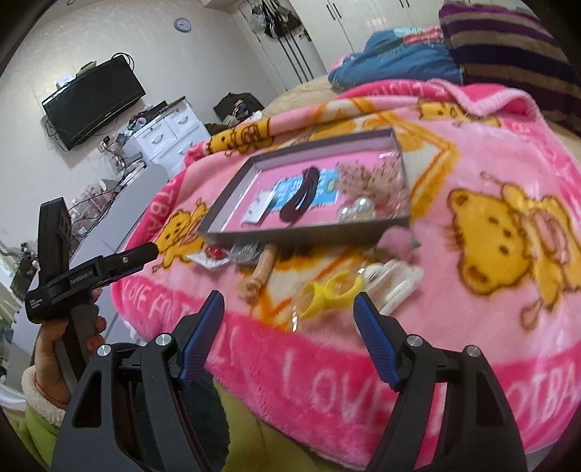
**Question:** Not the pixel distance, the real one: how far is pixel [172, 224] from pixel [157, 288]?
(A) 18.8 centimetres (B) 8.6 centimetres (C) 27.8 centimetres (D) 12.7 centimetres
**Answer:** A

**Question:** Quick one: pixel [157, 288] or pixel [158, 101], which is farther out from the camera?
(A) pixel [158, 101] (B) pixel [157, 288]
**Answer:** A

**Question:** Quick one: pixel [324, 363] nearer the lens than pixel [172, 224]?
(A) No (B) Yes
**Answer:** B

**Question:** Depth estimate for pixel [248, 296], please.
(A) 66.7 centimetres (B) 41.5 centimetres (C) 25.9 centimetres (D) 107.0 centimetres
**Answer:** C

